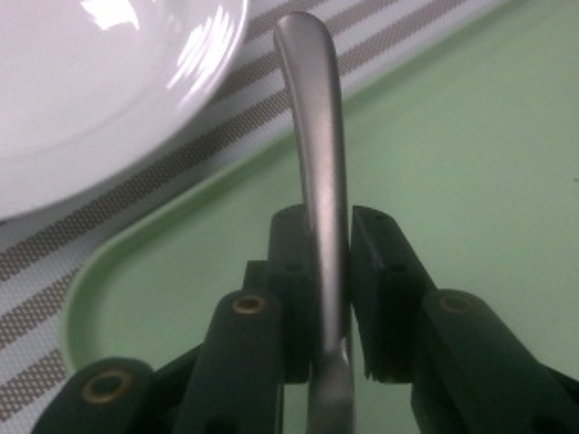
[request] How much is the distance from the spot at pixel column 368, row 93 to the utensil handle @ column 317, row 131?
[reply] 9.6 cm.
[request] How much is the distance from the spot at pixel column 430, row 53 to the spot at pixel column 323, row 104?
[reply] 12.3 cm.
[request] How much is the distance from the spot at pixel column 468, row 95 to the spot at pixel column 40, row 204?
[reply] 18.9 cm.
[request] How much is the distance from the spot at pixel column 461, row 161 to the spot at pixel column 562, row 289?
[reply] 6.7 cm.
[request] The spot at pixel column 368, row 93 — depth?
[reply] 18.5 cm.
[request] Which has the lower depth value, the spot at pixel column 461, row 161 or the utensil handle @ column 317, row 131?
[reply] The utensil handle @ column 317, row 131.
